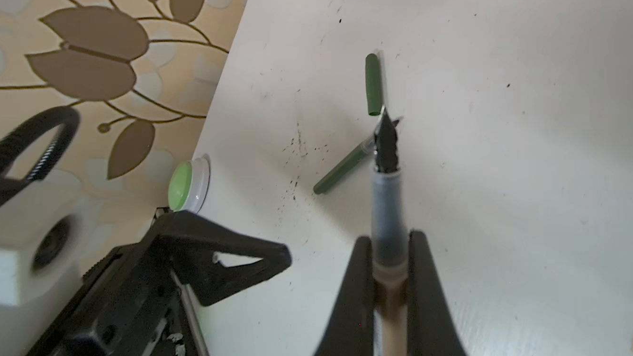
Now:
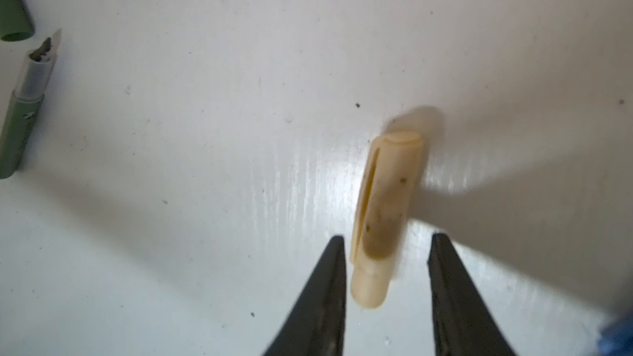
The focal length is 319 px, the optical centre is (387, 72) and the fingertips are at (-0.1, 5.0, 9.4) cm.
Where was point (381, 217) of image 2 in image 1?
out of view
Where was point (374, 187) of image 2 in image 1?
out of view
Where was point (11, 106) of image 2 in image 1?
[352, 153]
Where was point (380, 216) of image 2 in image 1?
out of view
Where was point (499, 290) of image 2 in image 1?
out of view
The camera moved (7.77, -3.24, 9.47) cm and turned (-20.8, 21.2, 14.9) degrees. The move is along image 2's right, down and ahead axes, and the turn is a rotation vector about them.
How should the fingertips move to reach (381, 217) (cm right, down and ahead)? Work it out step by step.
In image 1: out of view, so can't triangulate
Depth ≈ 10.0 cm
Right of the camera ≈ -0.2 cm
Down from the camera ≈ 4.3 cm
From the fingertips = (right, down, depth) - fingertips = (-0.2, 4.3, 10.0) - (-0.1, 5.0, 9.4) = (-0.1, -0.7, 0.6) cm
Would closing now pinch that exact spot? maybe
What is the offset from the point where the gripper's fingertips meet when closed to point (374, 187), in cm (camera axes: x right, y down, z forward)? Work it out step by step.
In image 1: out of view, so can't triangulate
Depth ≈ 10.1 cm
Right of the camera ≈ -0.4 cm
Down from the camera ≈ 3.4 cm
From the fingertips = (right, down, depth) - fingertips = (-0.4, 3.4, 10.1) - (-0.1, 5.0, 9.4) = (-0.3, -1.6, 0.7) cm
Would closing now pinch that exact spot? maybe
